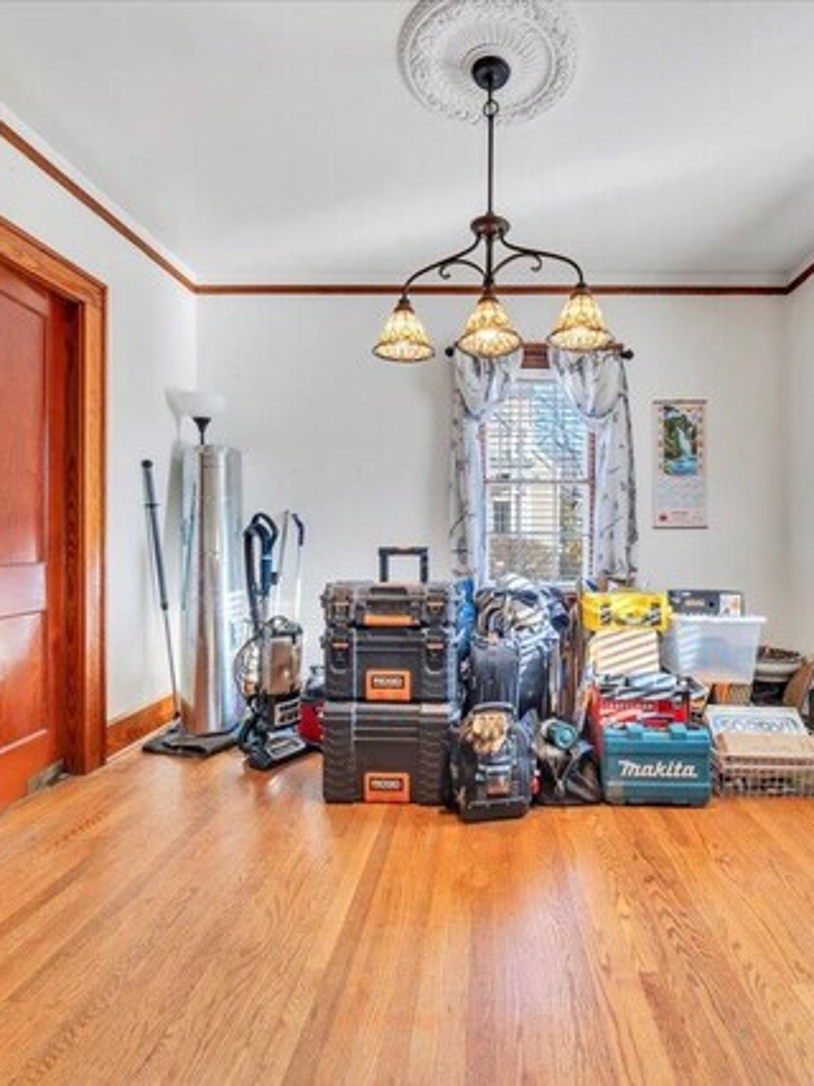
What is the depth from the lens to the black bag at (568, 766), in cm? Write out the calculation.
Opposite edges: (561, 719), (561, 804)
True size across the view ≈ 34.8 cm
Size in pixels = 804 − 719 = 85 px
Focal length ≈ 670 px
Depth = focal length × true size / size in pixels = 670 × 34.8 / 85 = 274.3 cm
